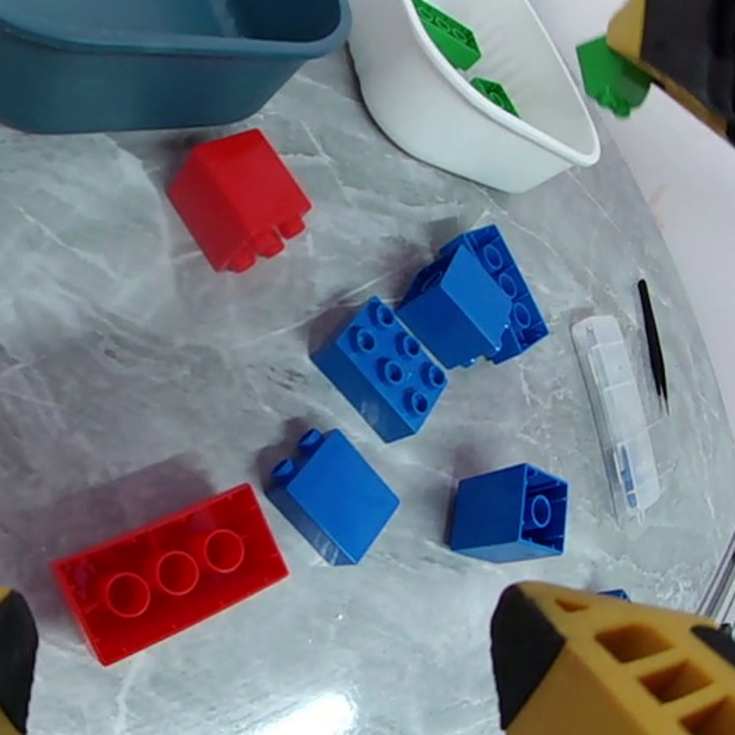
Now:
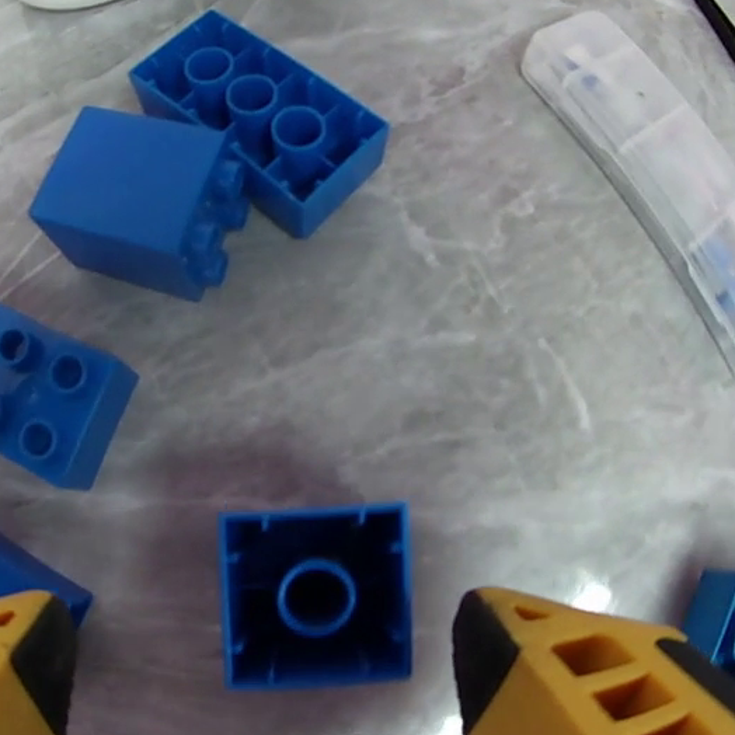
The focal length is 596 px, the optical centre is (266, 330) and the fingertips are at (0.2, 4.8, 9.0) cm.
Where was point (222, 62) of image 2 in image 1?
[497, 258]
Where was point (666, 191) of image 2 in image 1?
[617, 415]
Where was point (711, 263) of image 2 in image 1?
[625, 455]
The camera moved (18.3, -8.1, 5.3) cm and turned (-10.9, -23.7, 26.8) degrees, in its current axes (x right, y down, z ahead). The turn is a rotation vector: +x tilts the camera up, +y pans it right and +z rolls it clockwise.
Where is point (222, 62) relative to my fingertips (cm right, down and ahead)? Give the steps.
Same point in image 1: (497, 258)
Lens distortion: small
Without the rotation = (497, 258) rotated by (10.9, 23.7, -26.8) degrees = (759, -106)
Parallax in x = 759 - 222 = 537 px
Pixels from centre = 759 - 266 = 493 px
Depth = (focal length * move right - pixels from centre * move ahead) / parallax = (596 * 18.3 - 493 * 5.3) / 537 = (10906.8 - 2612.9) / 537 = 8293.9 / 537 = 15.4 cm
Right of the camera: about -1.2 cm
Down from the camera: about -7.5 cm
Offset = (right, down, depth) - fingertips = (-1.2, -7.5, 15.4) - (0.2, 4.8, 9.0) = (-1.4, -12.3, 6.4) cm
Between the fingers? no
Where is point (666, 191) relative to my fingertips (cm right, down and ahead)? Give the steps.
Same point in image 1: (617, 415)
Lens distortion: too large to triangulate
Estimated depth: about 13.6 cm
Right of the camera: about 11.6 cm
Down from the camera: about -4.0 cm
Offset = (right, down, depth) - fingertips = (11.6, -4.0, 13.6) - (0.2, 4.8, 9.0) = (11.4, -8.8, 4.6) cm
Between the fingers? no
